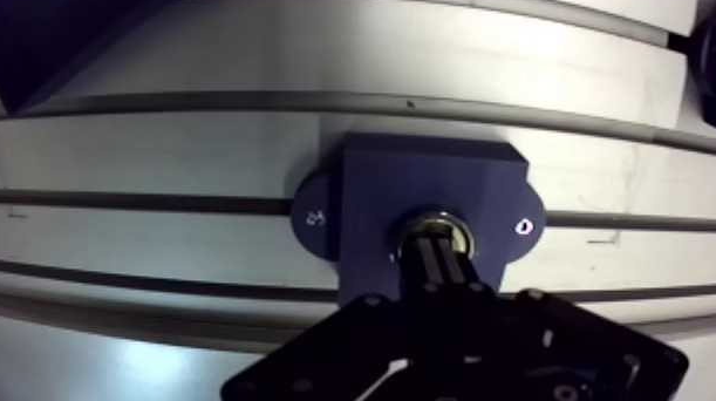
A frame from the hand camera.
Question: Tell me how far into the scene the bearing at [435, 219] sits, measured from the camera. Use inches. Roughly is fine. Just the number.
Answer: 7

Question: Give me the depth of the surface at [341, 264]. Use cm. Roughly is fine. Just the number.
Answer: 19

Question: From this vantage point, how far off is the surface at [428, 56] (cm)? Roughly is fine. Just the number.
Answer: 18

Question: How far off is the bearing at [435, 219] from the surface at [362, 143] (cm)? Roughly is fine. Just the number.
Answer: 4

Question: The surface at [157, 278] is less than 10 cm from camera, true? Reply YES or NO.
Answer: NO

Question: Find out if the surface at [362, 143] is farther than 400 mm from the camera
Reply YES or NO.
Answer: NO

